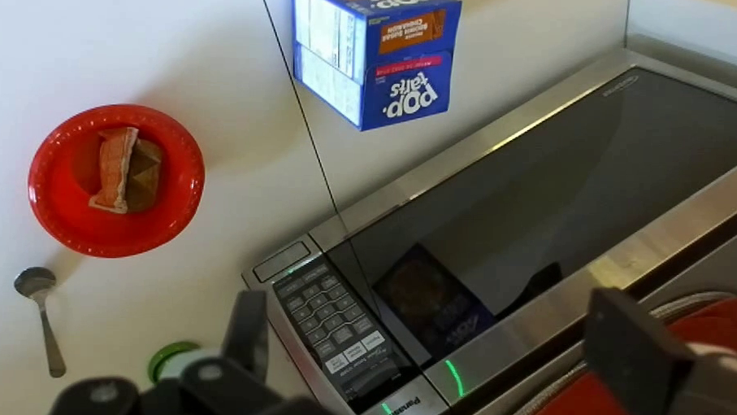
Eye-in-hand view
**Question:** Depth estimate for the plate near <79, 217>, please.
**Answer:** 0.53 metres

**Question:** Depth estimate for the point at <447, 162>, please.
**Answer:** 0.72 metres

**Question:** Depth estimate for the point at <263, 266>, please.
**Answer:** 0.65 metres

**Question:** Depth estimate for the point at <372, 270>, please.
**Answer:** 0.62 metres

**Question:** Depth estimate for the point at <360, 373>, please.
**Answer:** 0.52 metres

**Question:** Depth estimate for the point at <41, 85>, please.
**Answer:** 0.48 metres

